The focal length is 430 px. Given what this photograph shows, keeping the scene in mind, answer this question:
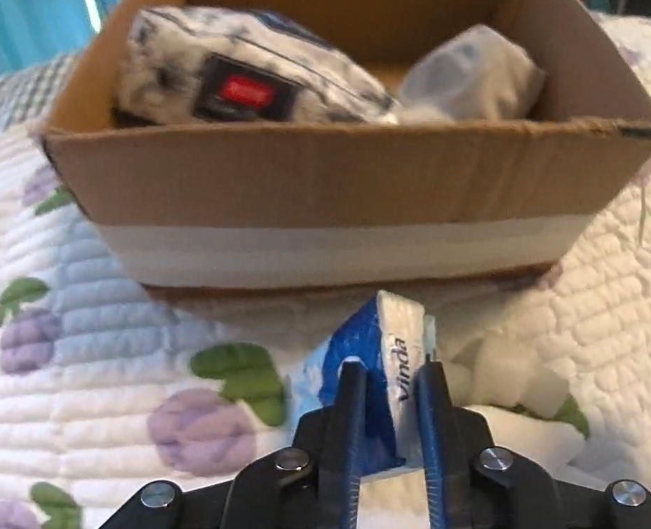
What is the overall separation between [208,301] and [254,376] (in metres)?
0.04

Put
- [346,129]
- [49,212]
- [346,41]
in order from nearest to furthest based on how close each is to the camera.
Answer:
[346,129] < [49,212] < [346,41]

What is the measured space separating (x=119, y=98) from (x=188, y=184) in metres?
0.07

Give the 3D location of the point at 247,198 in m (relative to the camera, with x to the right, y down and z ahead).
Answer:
(-0.025, -0.020, 0.134)

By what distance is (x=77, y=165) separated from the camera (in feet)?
0.39

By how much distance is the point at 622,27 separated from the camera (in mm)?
296

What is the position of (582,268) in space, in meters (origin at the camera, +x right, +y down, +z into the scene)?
(0.142, 0.002, 0.212)

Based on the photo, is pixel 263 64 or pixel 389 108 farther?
pixel 389 108

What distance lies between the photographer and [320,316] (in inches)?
7.95

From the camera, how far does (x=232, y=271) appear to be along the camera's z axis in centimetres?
17.3

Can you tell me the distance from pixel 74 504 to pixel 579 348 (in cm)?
25.6

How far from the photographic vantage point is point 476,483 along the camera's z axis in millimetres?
71

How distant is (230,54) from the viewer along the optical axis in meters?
0.15

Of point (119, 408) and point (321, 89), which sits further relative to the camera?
point (119, 408)

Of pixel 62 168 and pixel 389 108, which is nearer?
pixel 62 168

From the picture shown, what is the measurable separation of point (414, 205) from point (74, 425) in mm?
182

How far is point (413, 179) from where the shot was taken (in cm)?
13.0

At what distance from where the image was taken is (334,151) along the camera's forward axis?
119 mm

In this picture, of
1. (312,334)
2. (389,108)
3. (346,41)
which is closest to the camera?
(389,108)

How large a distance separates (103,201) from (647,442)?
0.808 feet

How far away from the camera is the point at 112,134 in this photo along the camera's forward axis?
11.0 centimetres

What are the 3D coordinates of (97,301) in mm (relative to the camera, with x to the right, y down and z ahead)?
(-121, 19, 207)

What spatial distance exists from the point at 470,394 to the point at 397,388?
0.226 ft
